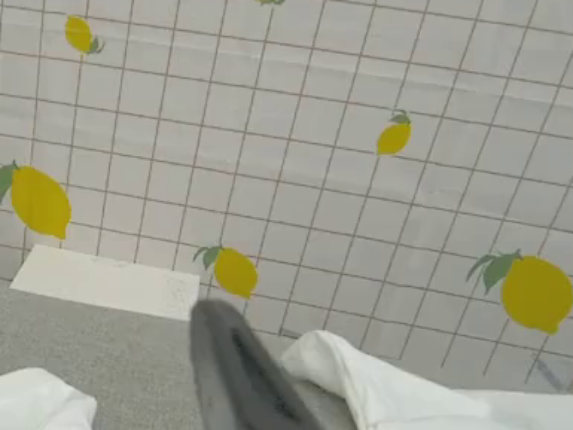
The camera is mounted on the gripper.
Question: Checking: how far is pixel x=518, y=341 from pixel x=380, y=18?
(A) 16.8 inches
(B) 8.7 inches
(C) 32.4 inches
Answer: A

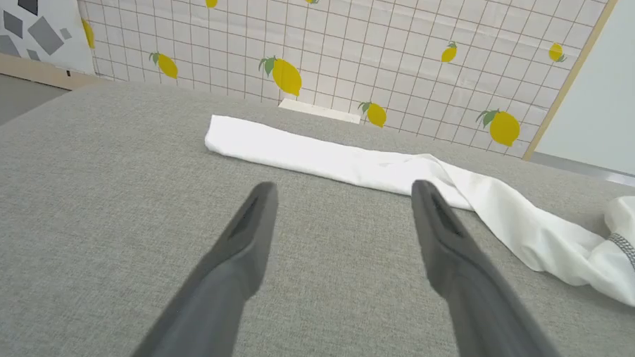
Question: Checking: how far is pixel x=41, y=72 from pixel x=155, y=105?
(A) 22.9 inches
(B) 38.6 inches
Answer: B

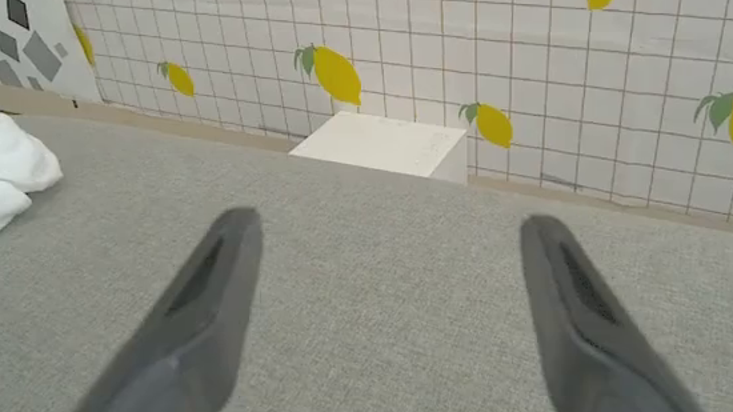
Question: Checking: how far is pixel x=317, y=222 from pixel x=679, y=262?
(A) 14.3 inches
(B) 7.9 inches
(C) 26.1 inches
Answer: B

